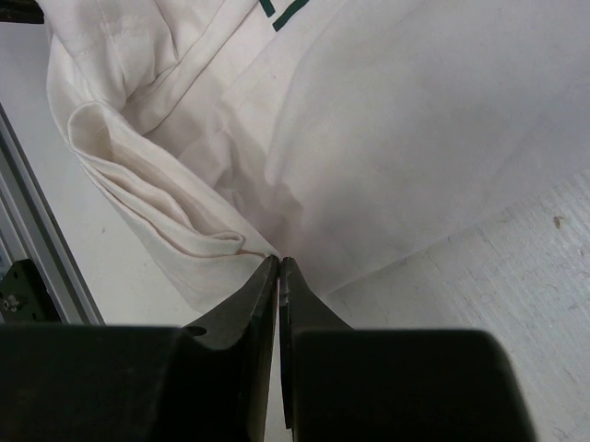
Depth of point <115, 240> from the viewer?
Roughly 24.2 centimetres.
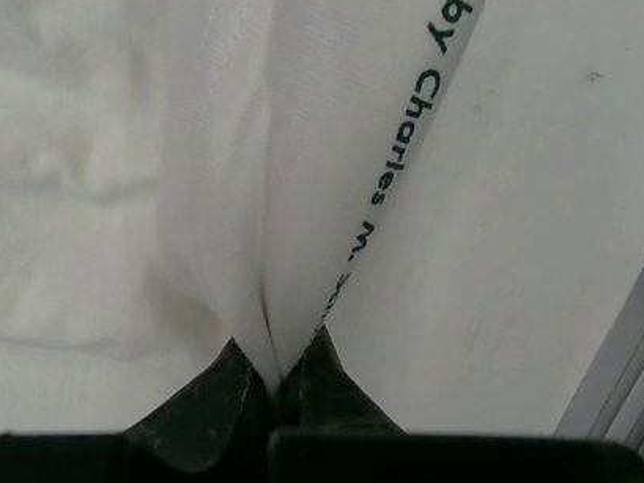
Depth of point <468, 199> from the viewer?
Roughly 19.0 centimetres.
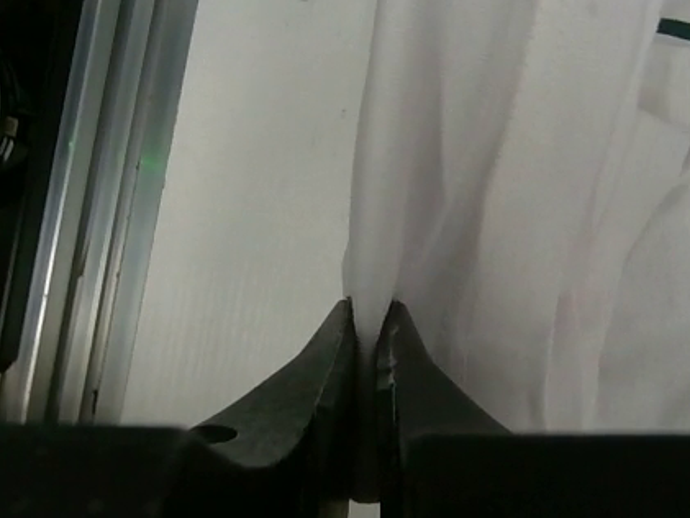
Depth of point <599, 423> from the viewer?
Roughly 17.1 centimetres.
